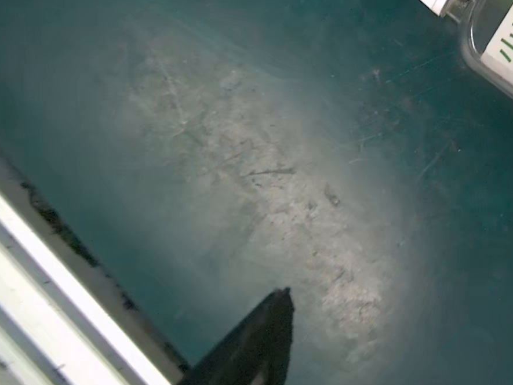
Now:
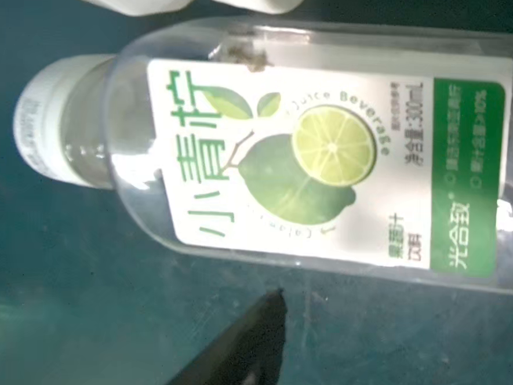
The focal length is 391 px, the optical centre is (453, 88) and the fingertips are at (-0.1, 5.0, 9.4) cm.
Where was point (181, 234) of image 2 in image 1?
[489, 48]
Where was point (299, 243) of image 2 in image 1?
out of view
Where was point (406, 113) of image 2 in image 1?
out of view
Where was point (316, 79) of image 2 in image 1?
out of view
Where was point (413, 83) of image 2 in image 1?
out of view
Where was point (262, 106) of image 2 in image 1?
out of view
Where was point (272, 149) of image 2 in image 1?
out of view
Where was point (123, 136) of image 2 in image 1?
out of view
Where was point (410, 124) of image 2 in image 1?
out of view
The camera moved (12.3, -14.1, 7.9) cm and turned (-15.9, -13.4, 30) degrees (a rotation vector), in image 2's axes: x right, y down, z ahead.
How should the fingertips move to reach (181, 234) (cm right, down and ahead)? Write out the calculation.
In image 1: (489, 48)
Lens distortion: small
Corrected for the turn = (489, 48) rotated by (15.9, 13.4, -30) degrees = (529, -108)
Parallax in x = 529 - 181 = 348 px
Pixels from centre = 529 - 453 = 76 px
Depth = (focal length * move right - pixels from centre * move ahead) / parallax = (391 * 12.3 - 76 * 7.9) / 348 = (4809.3 - 600.4) / 348 = 4208.9 / 348 = 12.1 cm
Right of the camera ~ -8.4 cm
Down from the camera ~ 4.3 cm
From the fingertips = (right, down, depth) - fingertips = (-8.4, 4.3, 12.1) - (-0.1, 5.0, 9.4) = (-8.3, -0.7, 2.7) cm
Is that point where the fingertips would close? no
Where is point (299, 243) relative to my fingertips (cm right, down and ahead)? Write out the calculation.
In image 1: out of view, so can't triangulate
Depth ~ 11.8 cm
Right of the camera ~ -4.7 cm
Down from the camera ~ 4.4 cm
From the fingertips = (right, down, depth) - fingertips = (-4.7, 4.4, 11.8) - (-0.1, 5.0, 9.4) = (-4.6, -0.6, 2.4) cm
Is that point where the fingertips would close? no
